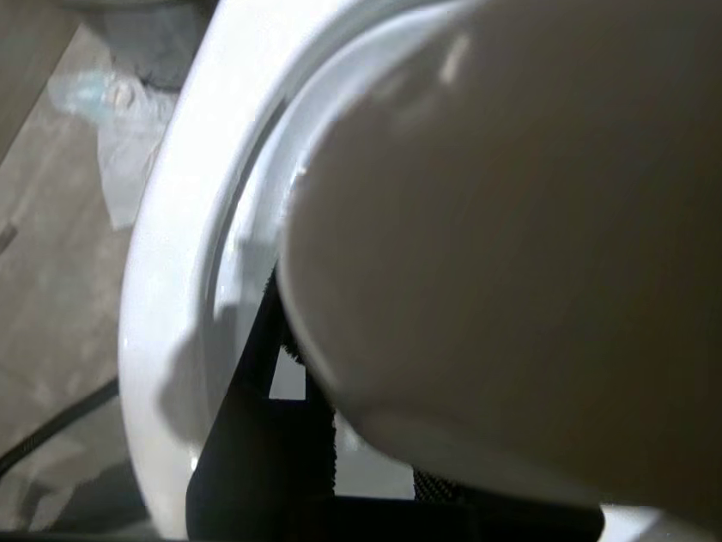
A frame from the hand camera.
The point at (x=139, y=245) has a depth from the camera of 0.30 m.
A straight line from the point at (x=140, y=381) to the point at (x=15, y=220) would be 0.52 m long.
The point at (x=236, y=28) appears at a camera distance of 0.30 m.
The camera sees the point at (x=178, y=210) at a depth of 0.30 m.
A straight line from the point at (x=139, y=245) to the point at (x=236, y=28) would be 0.13 m long.
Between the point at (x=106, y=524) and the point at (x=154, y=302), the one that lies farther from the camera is the point at (x=106, y=524).
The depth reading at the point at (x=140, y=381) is 0.30 m.
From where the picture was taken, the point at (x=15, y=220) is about 0.69 m away.
